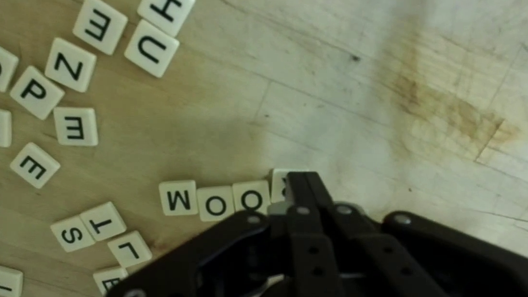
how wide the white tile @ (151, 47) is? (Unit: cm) 1.9 centimetres
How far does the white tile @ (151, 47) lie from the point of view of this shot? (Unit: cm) 15.5 centimetres
